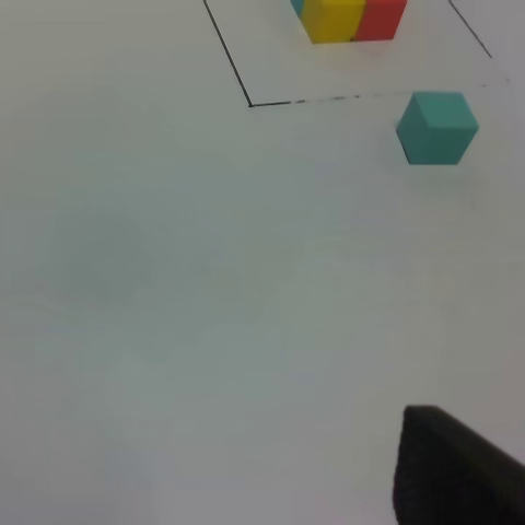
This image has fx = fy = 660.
Question: What width must the gripper clear to close on the teal cube near (x=439, y=126)? (in cm)
Answer: 5.7

Question: How far is the red cube near (x=383, y=15) from where the picture was taken? (in cm)
Answer: 56.8

Question: Give me the range from the camera to the teal cube near (x=439, y=126). (in cm)
Answer: 47.1

Question: Camera-to-yellow cube near (x=331, y=21) range? (in cm)
Answer: 56.5

